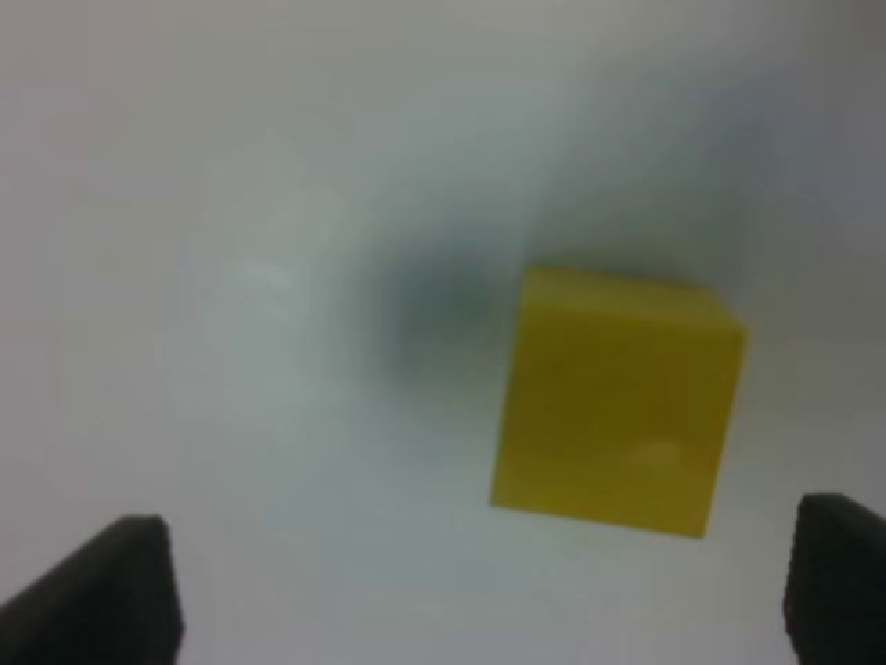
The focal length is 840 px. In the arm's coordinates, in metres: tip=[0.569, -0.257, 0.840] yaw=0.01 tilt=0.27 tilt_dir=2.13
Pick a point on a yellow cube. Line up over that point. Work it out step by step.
Yellow cube: pixel (615, 403)
Going straight down, the gripper lands at: (489, 427)
Offset right in the image ≈ 0.022 m
Offset up in the image ≈ 0.014 m
Image right, in the arm's axes = (cos(yaw), sin(yaw)) = (cos(0.01), sin(0.01)) = (1.000, 0.010)
Image up, in the arm's axes = (-sin(yaw), cos(yaw)) = (-0.010, 1.000)
Move = offset right × image right + offset up × image up = 0.022 × (1.000, 0.010) + 0.014 × (-0.010, 1.000) = (0.022, 0.014) m
Goal = tip + move = (0.569, -0.257) + (0.022, 0.014) = (0.591, -0.243) m
Distance to move = √(0.022² + 0.014²) = 0.026 m
Lined up before the move (within 0.02 m)? 0.026 ≥ 0.02, so no
